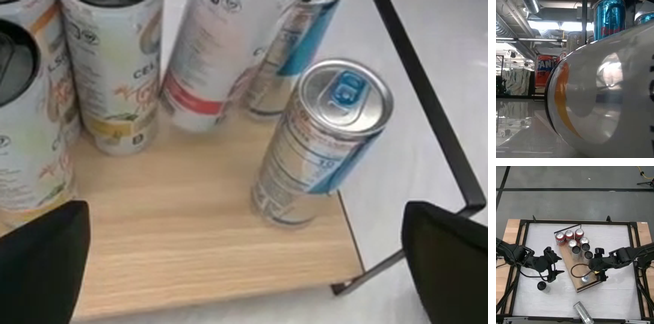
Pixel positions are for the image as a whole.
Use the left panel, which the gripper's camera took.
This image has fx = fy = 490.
The distance from the fingertips to the blue-and-silver can at <317, 146> is 172 millimetres.
